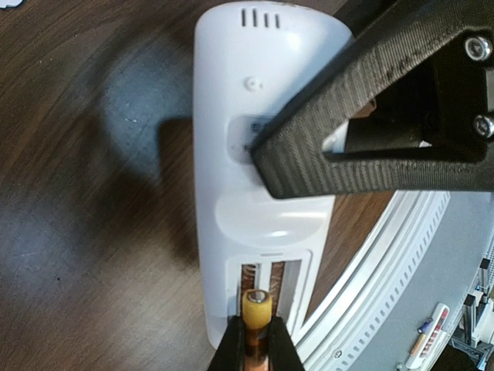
the orange battery at pixel (256, 307) span across: 1.1 centimetres.
depth to the orange battery at pixel (256, 307): 8.2 centimetres.
the orange battery at pixel (256, 307) to the white remote control at pixel (231, 93) straight line: 6.7 centimetres.
